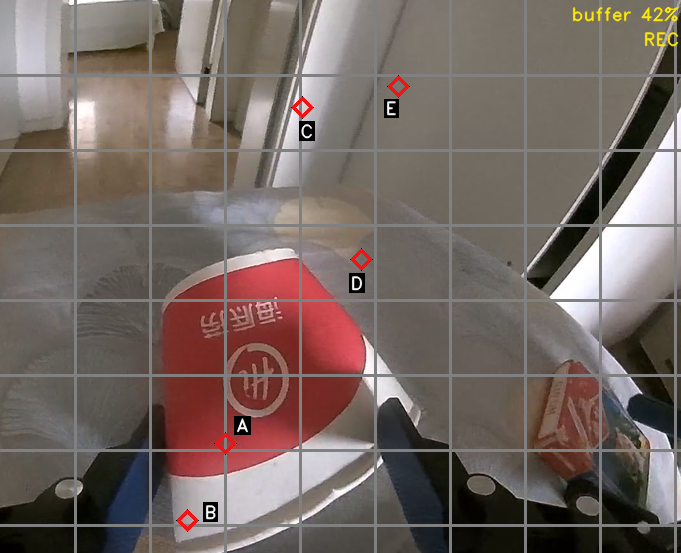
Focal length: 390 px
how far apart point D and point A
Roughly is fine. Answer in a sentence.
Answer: My estimate is 134mm.
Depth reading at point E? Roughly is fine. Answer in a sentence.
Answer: Point E sits about 791mm away.
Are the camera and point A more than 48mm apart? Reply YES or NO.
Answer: YES.
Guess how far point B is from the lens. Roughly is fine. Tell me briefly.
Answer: Close to 89mm.
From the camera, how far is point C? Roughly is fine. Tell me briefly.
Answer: Approximately 837mm.
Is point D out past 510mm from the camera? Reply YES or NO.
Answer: NO.
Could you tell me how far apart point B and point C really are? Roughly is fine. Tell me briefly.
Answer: About 877mm.
